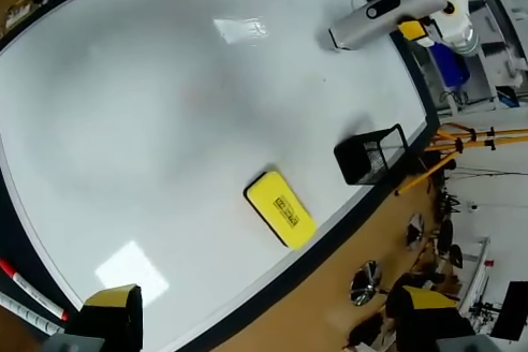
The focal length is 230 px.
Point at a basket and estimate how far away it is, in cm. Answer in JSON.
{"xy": [370, 156], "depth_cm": 31.4}
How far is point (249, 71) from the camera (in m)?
0.295
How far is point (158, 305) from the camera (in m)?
0.247
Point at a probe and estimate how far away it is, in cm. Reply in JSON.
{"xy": [381, 24], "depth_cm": 20.5}
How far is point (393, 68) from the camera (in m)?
0.456
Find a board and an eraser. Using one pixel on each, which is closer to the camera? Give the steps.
Board: pixel (190, 91), depth ≈ 26.2 cm
Eraser: pixel (280, 209), depth ≈ 29.2 cm
Compare the depths: 26.2 < 29.2
Answer: board
